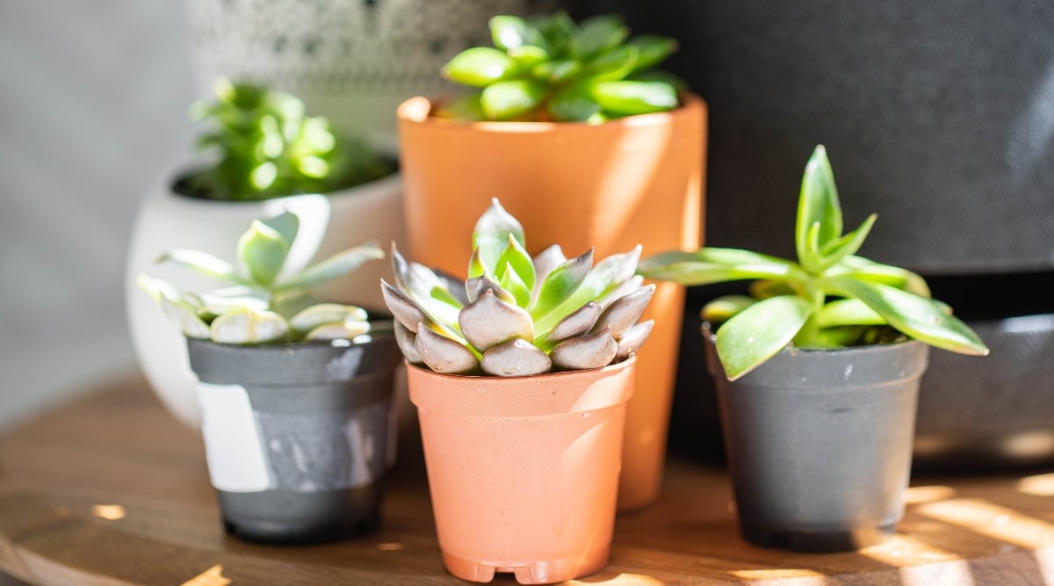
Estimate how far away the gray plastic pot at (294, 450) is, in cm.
65.5
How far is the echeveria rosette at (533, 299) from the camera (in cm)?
61.4
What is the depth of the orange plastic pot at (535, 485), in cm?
62.3
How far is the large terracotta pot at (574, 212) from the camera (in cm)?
66.8
